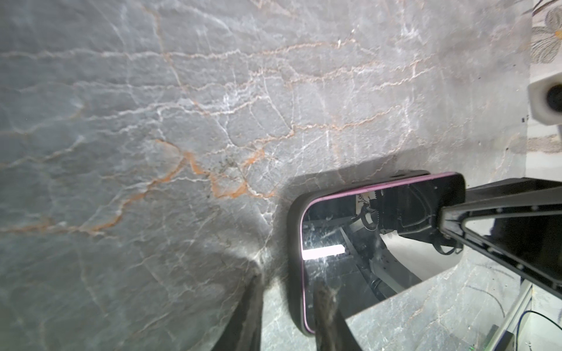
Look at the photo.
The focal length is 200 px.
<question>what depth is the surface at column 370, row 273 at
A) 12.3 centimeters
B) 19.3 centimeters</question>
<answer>A</answer>
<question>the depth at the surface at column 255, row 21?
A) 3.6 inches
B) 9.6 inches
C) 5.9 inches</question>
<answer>A</answer>
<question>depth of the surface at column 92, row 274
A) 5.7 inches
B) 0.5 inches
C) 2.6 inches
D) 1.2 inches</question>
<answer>C</answer>
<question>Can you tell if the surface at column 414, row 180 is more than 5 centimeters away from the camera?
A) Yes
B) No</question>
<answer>A</answer>
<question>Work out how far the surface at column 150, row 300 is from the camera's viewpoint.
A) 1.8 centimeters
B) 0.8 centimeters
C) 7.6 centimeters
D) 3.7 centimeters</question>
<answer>C</answer>
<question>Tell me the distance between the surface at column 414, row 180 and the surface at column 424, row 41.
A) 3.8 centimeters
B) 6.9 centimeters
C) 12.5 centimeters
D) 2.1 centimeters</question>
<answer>C</answer>
